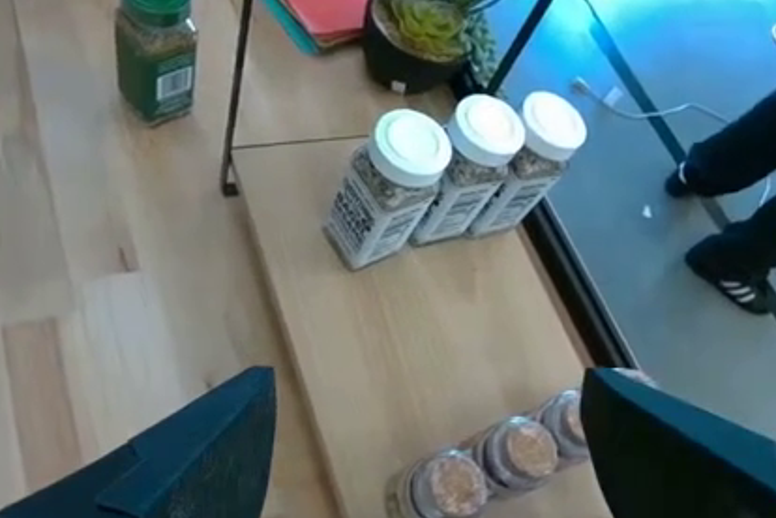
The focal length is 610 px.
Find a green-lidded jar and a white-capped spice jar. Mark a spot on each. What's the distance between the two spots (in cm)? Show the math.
Green-lidded jar: at (152, 25), depth ~ 38.7 cm
White-capped spice jar: at (553, 122), depth ~ 37.1 cm
Gap across the image ~ 26.2 cm
Depth gap = 38.7 - 37.1 = 1.6 cm
Total distance = sqrt(gap across the image**2 + depth gap**2) = sqrt(26.2**2 + 1.6**2) = 26.2 cm
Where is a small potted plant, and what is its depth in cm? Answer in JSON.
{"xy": [415, 23], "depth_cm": 50.3}
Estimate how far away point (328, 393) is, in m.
0.363
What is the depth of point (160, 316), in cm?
39.8
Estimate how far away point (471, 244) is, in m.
0.448
